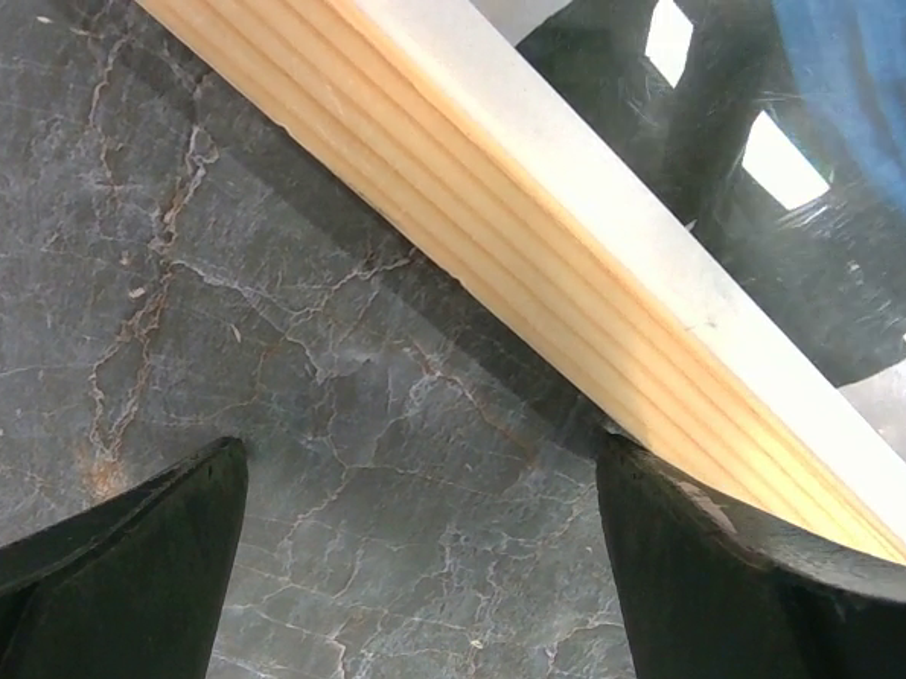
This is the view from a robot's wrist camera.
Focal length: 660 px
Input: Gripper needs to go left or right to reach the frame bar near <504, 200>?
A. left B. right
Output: B
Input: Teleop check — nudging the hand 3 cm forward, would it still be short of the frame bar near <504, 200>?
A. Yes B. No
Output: B
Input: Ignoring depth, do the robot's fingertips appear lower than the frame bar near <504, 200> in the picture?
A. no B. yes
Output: B
